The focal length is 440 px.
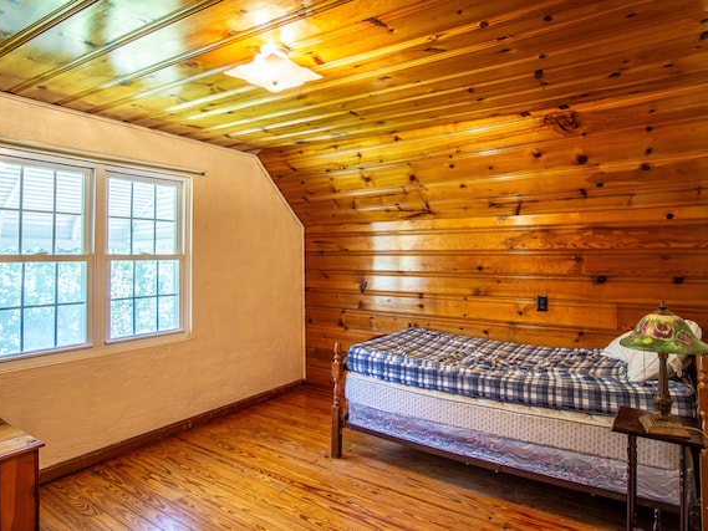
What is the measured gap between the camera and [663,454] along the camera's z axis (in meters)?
2.02

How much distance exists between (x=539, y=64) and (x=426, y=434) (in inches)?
85.8

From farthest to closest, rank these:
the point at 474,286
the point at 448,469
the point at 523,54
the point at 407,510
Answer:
the point at 474,286, the point at 448,469, the point at 407,510, the point at 523,54

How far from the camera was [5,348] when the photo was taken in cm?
269

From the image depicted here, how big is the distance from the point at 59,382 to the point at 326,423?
1914 millimetres

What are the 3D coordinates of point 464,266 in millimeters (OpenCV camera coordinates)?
(967, 11, 3770)

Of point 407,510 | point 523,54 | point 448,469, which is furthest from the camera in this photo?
point 448,469

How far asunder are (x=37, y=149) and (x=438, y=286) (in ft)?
10.1

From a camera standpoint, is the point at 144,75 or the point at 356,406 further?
the point at 356,406

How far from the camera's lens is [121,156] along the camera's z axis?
3168 mm

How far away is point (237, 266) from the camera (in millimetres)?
4014

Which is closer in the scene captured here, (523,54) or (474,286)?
(523,54)

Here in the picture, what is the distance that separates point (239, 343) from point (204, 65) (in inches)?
99.1

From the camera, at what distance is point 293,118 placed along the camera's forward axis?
3.03m

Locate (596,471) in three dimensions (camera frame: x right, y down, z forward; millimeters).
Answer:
(1242, 1057, 2189)

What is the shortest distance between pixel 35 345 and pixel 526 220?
11.5 ft

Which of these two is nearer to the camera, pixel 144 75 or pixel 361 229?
pixel 144 75

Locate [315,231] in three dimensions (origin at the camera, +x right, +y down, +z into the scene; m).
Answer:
(-0.41, -0.36, 4.69)

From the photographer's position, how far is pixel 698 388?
69.9 inches

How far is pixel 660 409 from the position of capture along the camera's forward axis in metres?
1.85

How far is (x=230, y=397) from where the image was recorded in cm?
394

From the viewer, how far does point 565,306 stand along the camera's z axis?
3.31m

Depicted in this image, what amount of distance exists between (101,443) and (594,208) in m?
3.82
